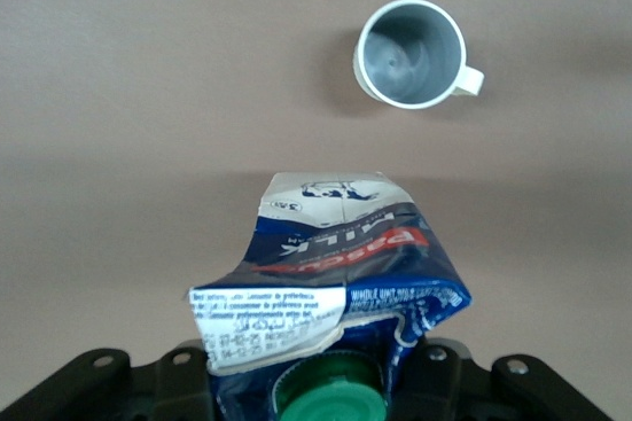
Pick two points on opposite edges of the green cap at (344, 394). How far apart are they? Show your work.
Physical size ≈ 2.7 cm
Endpoints: (274, 394), (382, 394)
Size in the image = 382 - 274 = 108 px
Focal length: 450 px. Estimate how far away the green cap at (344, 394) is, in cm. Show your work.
Depth = focal length · physical size / size in the image = 450 · 2.7 / 108 = 11.2 cm
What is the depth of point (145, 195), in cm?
42.8
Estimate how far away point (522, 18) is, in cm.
43.3
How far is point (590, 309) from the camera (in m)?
0.50
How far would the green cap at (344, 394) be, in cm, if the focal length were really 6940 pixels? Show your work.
Depth = focal length · physical size / size in the image = 6940 · 2.7 / 108 = 173.5 cm
